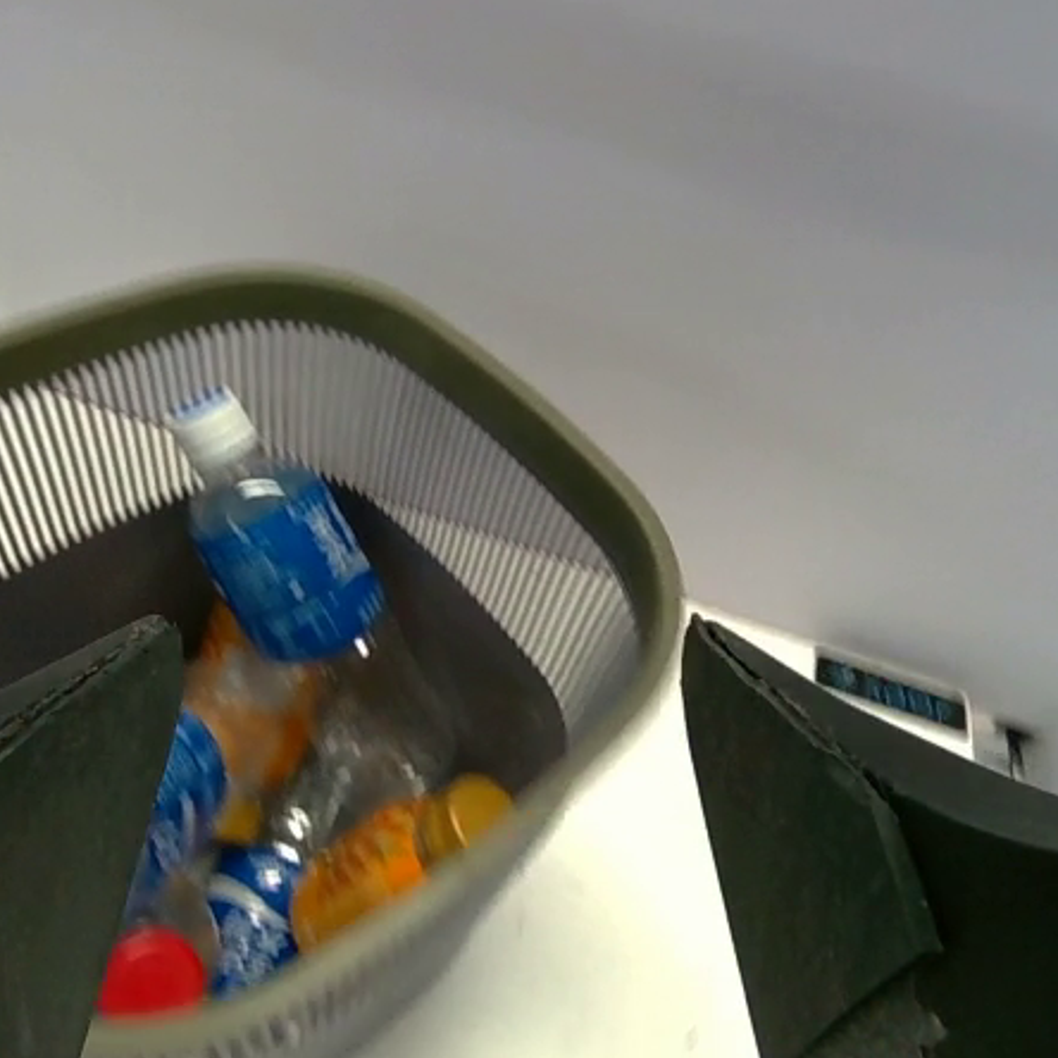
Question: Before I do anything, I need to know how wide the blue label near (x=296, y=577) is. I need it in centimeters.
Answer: Approx. 6.0 centimeters

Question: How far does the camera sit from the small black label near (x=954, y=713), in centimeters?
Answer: Approx. 65.5 centimeters

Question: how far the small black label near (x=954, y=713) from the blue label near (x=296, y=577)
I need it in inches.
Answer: Approx. 19.9 inches

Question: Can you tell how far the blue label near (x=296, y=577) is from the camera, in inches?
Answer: Approx. 15.3 inches

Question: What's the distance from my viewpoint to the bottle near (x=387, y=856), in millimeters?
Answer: Approx. 390 millimeters

